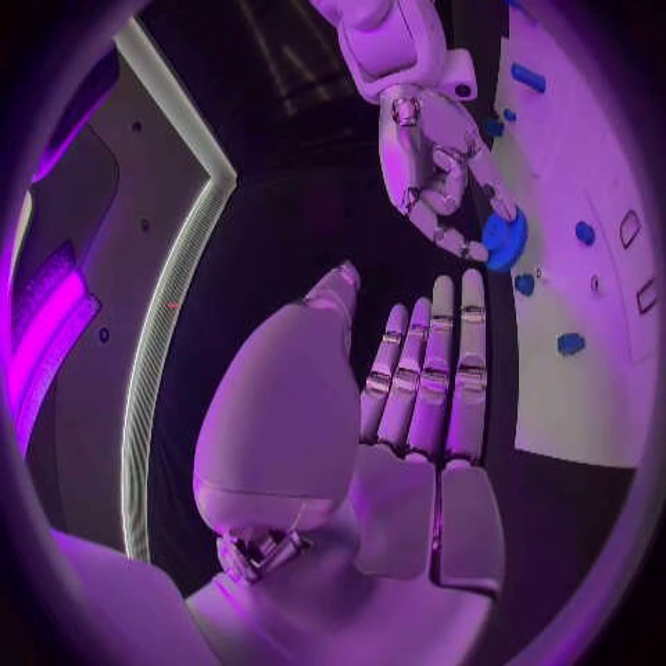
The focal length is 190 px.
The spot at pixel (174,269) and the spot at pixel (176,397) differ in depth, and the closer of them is the spot at pixel (176,397).
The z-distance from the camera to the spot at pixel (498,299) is 24.9 centimetres.
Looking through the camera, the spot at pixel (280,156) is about 121.4 centimetres away.
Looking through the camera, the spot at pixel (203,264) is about 102.8 centimetres away.
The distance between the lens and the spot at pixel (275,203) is 99.5 centimetres.
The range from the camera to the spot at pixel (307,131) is 105.4 centimetres.
